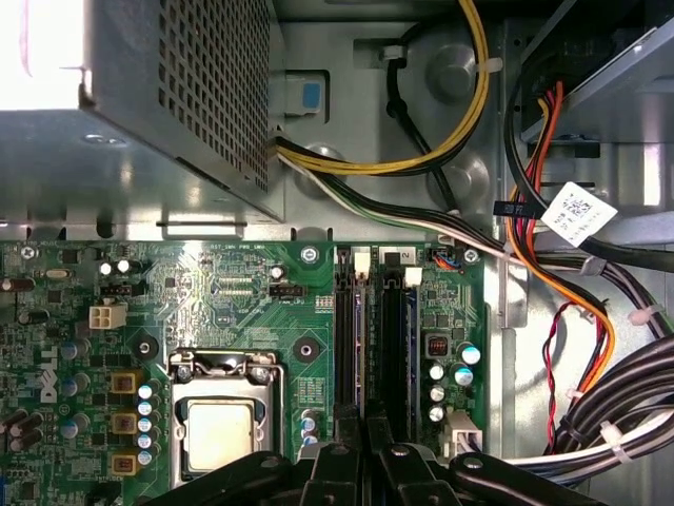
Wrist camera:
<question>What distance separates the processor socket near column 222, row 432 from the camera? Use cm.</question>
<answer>Roughly 18.5 centimeters.</answer>
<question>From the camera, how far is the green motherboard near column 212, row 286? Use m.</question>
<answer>0.192 meters or so.</answer>
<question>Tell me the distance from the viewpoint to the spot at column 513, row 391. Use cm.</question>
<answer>That's 19.6 centimeters.</answer>
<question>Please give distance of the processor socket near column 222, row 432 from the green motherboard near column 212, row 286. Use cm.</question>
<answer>Approximately 6.5 centimeters.</answer>
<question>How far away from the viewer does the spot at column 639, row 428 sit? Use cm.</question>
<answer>Around 12.1 centimeters.</answer>
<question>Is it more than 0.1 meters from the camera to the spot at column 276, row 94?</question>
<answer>yep</answer>
